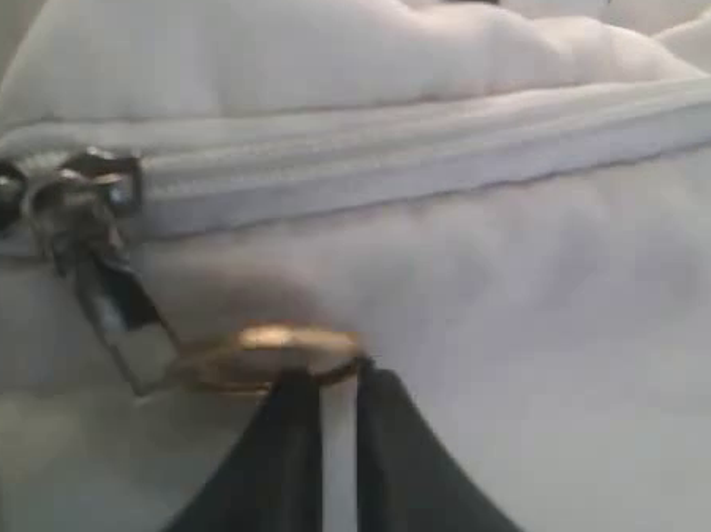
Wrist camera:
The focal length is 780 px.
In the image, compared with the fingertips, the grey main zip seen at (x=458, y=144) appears higher.
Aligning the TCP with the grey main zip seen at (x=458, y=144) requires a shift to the right.
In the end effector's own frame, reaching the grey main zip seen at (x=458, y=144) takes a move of 1.9 cm right, 4.2 cm up and 2.1 cm forward.
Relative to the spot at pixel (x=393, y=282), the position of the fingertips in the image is lower.
